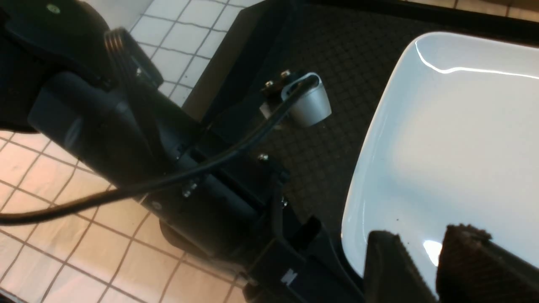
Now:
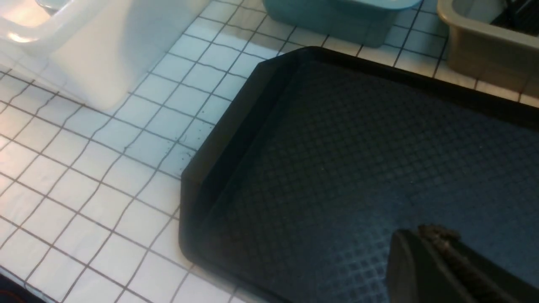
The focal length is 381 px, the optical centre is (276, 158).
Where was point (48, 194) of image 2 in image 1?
[18, 186]
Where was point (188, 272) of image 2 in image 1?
[179, 261]
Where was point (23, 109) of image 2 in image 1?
out of view
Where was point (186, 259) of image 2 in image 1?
[175, 247]
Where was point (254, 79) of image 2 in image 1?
[236, 29]
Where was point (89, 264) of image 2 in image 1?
[67, 261]
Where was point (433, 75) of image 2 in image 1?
[451, 5]
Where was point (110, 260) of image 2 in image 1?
[91, 254]
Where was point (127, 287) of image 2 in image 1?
[111, 283]
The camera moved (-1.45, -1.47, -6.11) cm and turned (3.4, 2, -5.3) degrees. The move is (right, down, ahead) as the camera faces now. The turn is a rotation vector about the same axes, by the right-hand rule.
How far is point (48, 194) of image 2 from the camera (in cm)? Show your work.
Same point in image 1: (18, 186)
Lens distortion: small
Corrected for the turn = (18, 186) rotated by (-3.4, -2, 5.3) degrees = (-6, 184)
Shift in x = -6 - 48 = -54 px
Pixels from centre = -6 - 276 = -282 px
Depth = (focal length · move right - pixels from centre · move ahead) / shift = (381 · (-1.45) - (-282) · (-6.11)) / (-54) = (-552.45 - 1723.02) / (-54) = -2275.47 / (-54) = 42.1 cm
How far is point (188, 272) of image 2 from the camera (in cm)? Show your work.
Same point in image 1: (179, 261)
Lens distortion: small
Corrected for the turn = (179, 261) rotated by (-3.4, -2, 5.3) degrees = (152, 276)
Shift in x = 152 - 188 = -36 px
Pixels from centre = 152 - 276 = -124 px
Depth = (focal length · move right - pixels from centre · move ahead) / shift = (381 · (-1.45) - (-124) · (-6.11)) / (-36) = (-552.45 - 757.64) / (-36) = -1310.09 / (-36) = 36.4 cm
